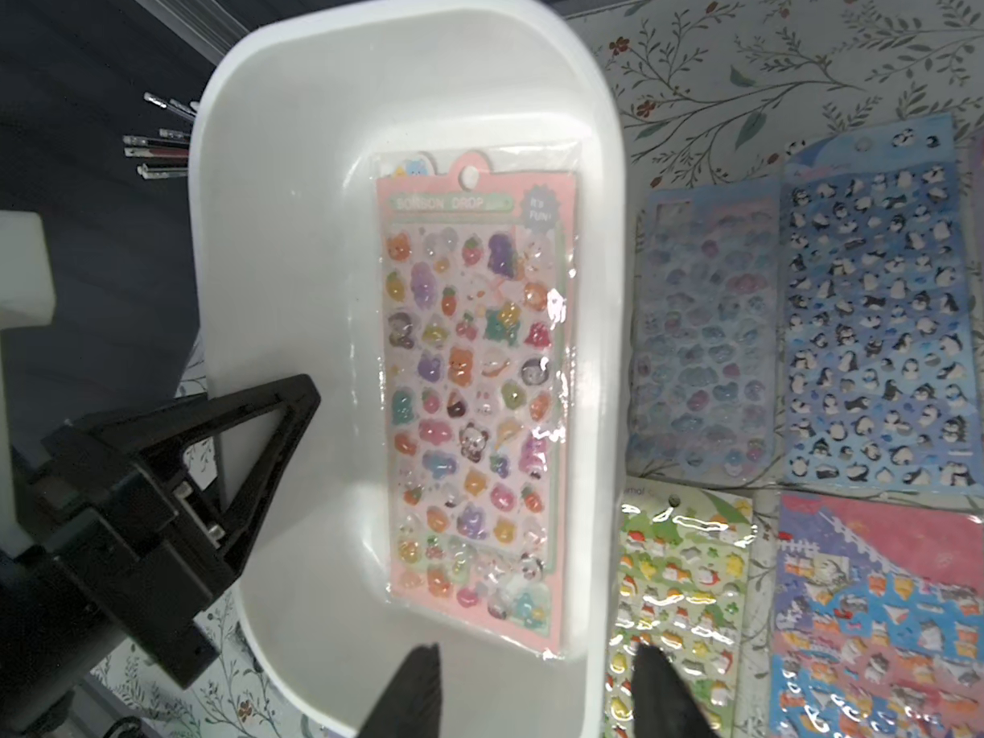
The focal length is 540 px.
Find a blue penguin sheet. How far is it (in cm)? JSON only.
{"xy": [880, 349], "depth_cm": 32.2}
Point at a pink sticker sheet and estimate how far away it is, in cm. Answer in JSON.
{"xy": [478, 245], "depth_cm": 22.7}
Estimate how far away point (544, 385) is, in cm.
22.3
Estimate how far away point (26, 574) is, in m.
0.156
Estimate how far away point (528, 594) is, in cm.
23.9
